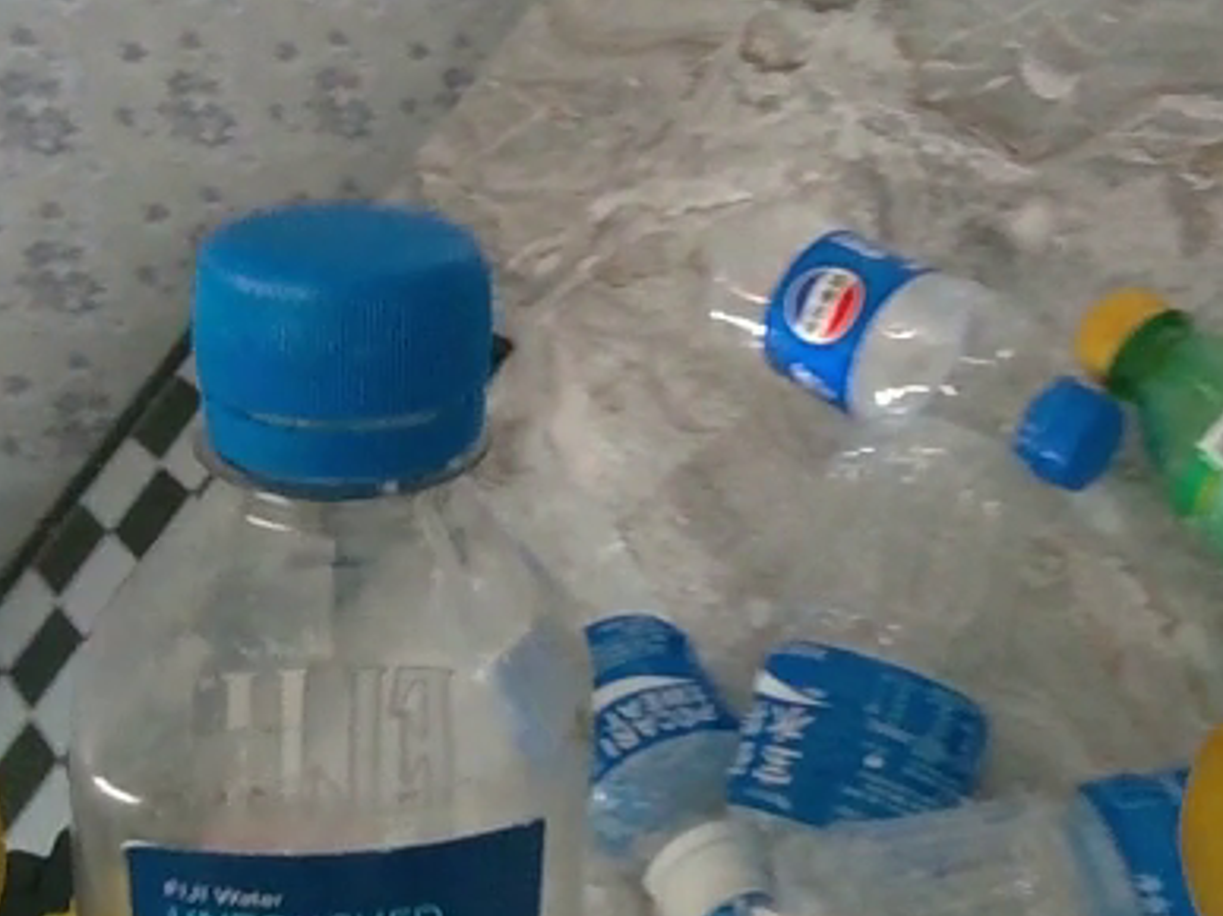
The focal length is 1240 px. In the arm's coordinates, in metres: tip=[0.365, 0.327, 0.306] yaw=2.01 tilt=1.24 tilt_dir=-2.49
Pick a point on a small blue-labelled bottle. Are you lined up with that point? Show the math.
Small blue-labelled bottle: pixel (892, 333)
Where the gripper would land if lowered vertically: below the picture
Offset right in the picture ≈ -0.020 m
Offset up in the picture ≈ 0.223 m
Picture right, in the arm's axes = (cos(yaw), sin(yaw)) = (cos(2.01), sin(2.01)) = (-0.425, 0.905)
Picture up, in the arm's axes = (-sin(yaw), cos(yaw)) = (-0.905, -0.425)
Move = offset right × picture right + offset up × picture up = -0.020 × (-0.425, 0.905) + 0.223 × (-0.905, -0.425) = (-0.193, -0.113) m
Goal = tip + move = (0.365, 0.327) + (-0.193, -0.113) = (0.172, 0.214) m
Distance to move = √((-0.193)² + (-0.113)²) = 0.224 m
Lined up (within 0.02 m)? 0.224 ≥ 0.02, so no
